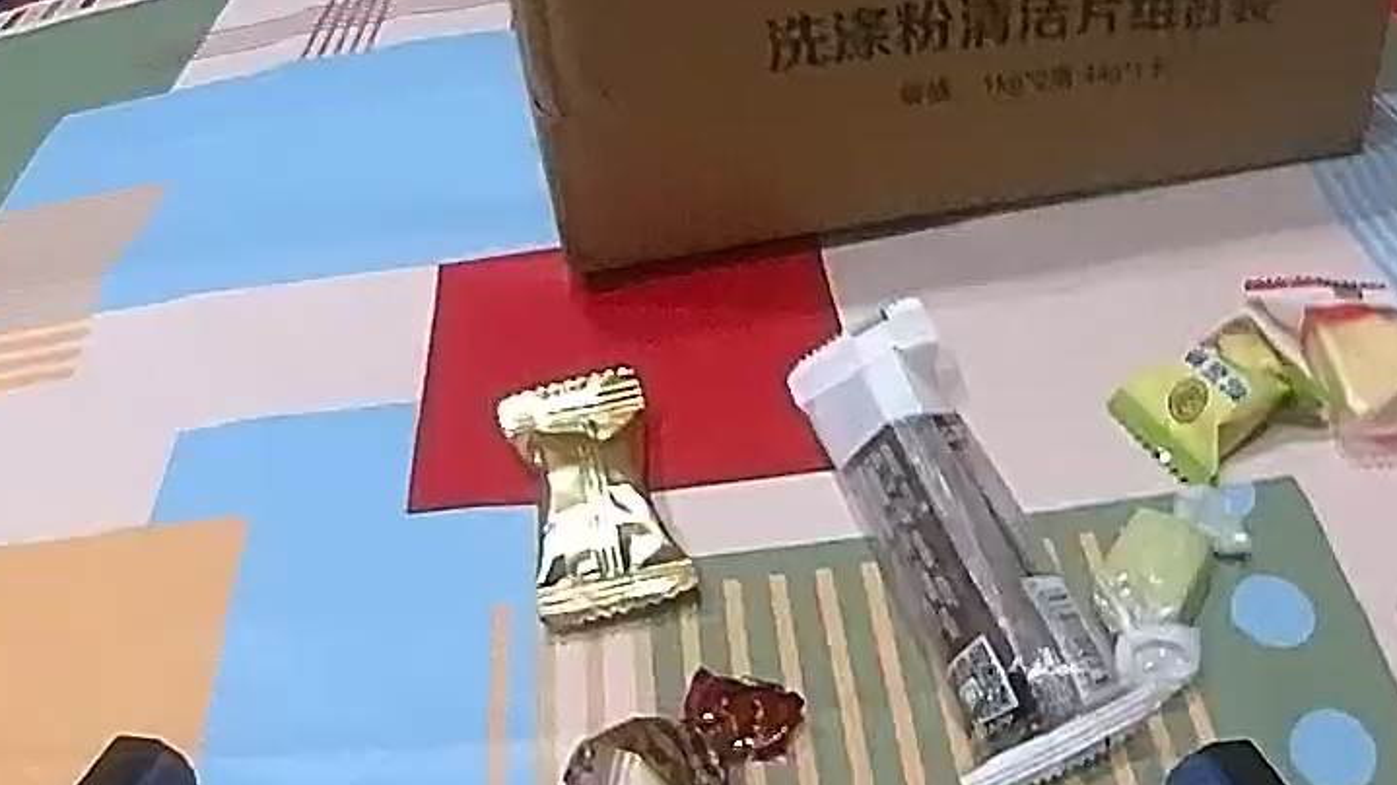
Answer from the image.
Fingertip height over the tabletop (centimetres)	5.9
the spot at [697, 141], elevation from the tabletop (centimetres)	3.8
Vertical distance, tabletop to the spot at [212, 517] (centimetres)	0.0
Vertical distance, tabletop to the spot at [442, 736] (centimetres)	0.0
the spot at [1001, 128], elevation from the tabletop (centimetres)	2.8
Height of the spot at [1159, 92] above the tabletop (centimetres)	3.3
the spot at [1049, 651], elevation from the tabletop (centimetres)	1.7
